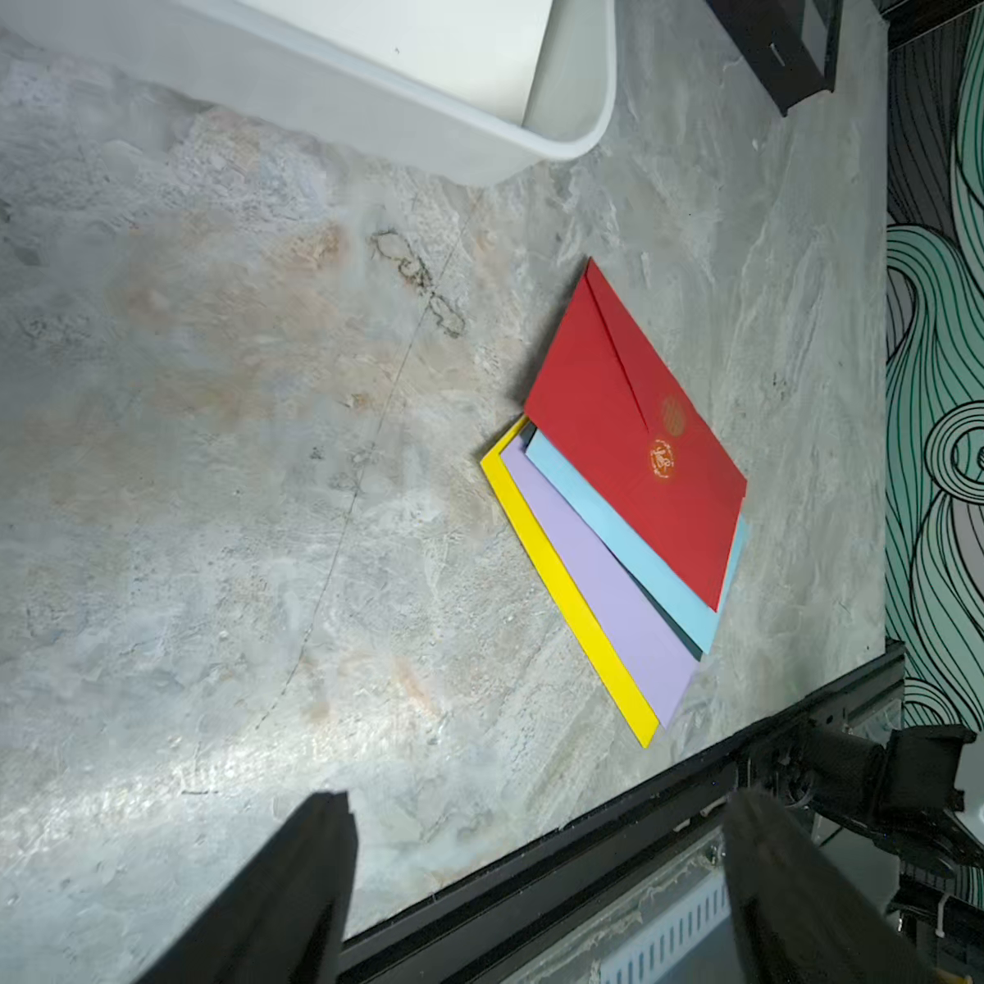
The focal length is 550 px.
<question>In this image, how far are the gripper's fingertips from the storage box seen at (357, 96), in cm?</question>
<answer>The fingertips are 21.2 cm from the storage box seen at (357, 96).</answer>
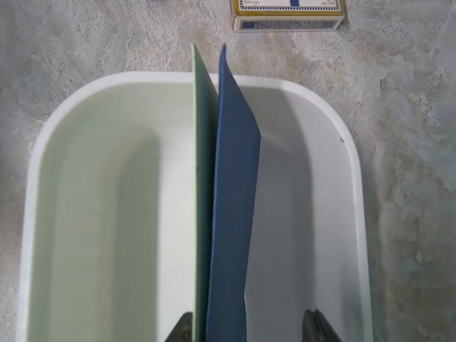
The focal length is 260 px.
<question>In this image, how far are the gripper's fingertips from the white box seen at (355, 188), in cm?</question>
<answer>The fingertips are 9.1 cm from the white box seen at (355, 188).</answer>
